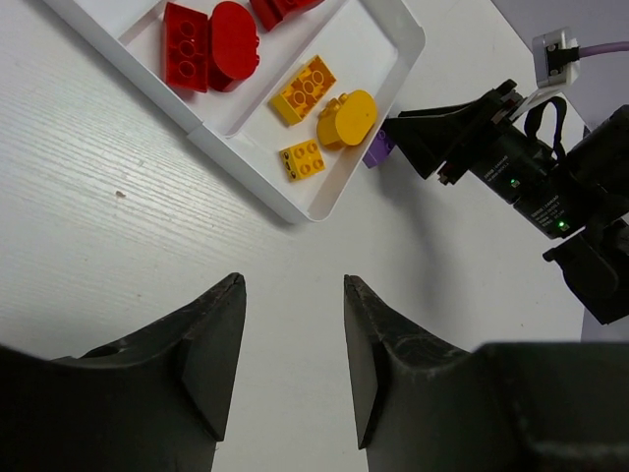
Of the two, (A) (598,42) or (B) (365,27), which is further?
(A) (598,42)

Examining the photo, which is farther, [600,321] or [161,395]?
[600,321]

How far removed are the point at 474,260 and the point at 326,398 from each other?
0.30 meters

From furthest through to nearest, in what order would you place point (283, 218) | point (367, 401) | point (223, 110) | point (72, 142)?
point (283, 218) > point (223, 110) > point (72, 142) > point (367, 401)

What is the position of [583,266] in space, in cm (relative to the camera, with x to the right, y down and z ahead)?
(23.3, 2.3, 32.2)

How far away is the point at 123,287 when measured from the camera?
0.29 metres

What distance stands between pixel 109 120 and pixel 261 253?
16.5cm

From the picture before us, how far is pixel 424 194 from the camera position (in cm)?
49.1

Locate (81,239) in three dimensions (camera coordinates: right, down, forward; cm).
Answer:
(-16.5, 0.0, 27.9)

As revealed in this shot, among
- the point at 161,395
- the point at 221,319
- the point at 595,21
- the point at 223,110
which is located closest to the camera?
the point at 161,395

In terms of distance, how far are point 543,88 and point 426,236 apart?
8.52 inches

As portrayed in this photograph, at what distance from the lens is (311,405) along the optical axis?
391 millimetres

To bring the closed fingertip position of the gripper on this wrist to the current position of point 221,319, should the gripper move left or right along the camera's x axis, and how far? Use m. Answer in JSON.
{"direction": "left", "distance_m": 0.020}

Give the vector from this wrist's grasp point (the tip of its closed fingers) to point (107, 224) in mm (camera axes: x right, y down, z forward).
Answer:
(-145, -28, 140)

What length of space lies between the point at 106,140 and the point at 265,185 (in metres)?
0.13

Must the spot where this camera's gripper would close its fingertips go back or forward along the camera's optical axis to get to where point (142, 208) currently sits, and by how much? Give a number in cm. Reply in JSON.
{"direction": "forward", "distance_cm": 15.4}

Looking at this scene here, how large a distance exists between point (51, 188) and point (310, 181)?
221 mm

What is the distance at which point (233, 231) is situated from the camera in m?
0.35

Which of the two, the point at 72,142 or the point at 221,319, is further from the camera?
the point at 72,142

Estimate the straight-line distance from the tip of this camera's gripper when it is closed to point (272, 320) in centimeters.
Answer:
22.8

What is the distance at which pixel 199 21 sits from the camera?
304mm

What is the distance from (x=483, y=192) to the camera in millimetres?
566

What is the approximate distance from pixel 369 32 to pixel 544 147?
22.8cm

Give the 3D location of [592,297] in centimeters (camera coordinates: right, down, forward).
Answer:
(24.1, 4.9, 32.2)

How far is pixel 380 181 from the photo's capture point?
44.9cm

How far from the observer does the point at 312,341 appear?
1.289 ft

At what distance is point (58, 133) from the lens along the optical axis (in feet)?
0.89
